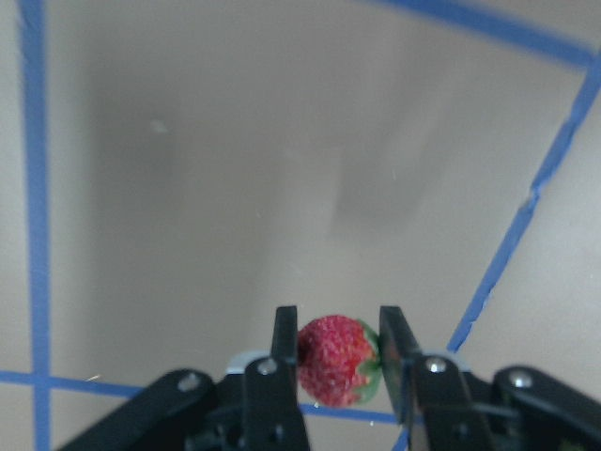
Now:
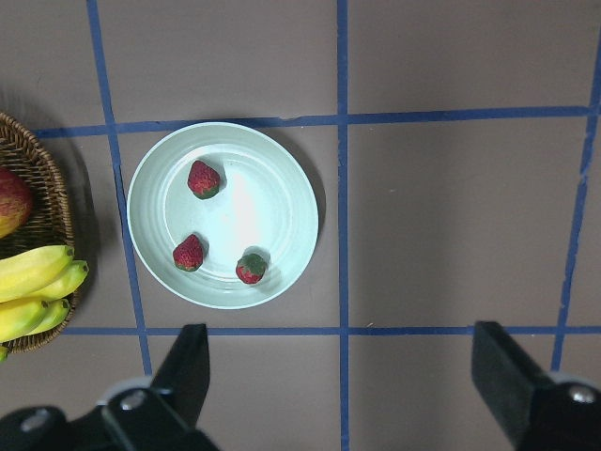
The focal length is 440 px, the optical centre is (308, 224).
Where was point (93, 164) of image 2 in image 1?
out of view
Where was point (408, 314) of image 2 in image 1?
[169, 369]
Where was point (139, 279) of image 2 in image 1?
out of view
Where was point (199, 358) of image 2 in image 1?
on the gripper
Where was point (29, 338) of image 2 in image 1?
out of view
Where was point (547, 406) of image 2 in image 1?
on the gripper
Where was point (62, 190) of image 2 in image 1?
out of view
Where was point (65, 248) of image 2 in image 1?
out of view
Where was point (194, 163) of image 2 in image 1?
out of view
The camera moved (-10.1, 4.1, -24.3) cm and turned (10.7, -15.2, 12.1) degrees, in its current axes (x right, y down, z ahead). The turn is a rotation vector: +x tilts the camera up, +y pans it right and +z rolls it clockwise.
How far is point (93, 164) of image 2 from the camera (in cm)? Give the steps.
Same point in image 1: out of view, so can't triangulate
Estimated depth ≈ 46.7 cm
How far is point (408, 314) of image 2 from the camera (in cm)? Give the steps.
Same point in image 1: (169, 369)
Lens distortion: small
Corrected for the turn = (169, 369) rotated by (-10.7, 15.2, -12.1) degrees = (326, 475)
Disparity in y = 475 - 314 = 161 px
Pixels from centre = 475 - 224 = 251 px
Depth = (focal length * move down - pixels from centre * move ahead) / disparity = (440 * 4.1 - 251 * (-24.3)) / 161 = (1804 - (-6099.3)) / 161 = 7903.3 / 161 = 49.1 cm
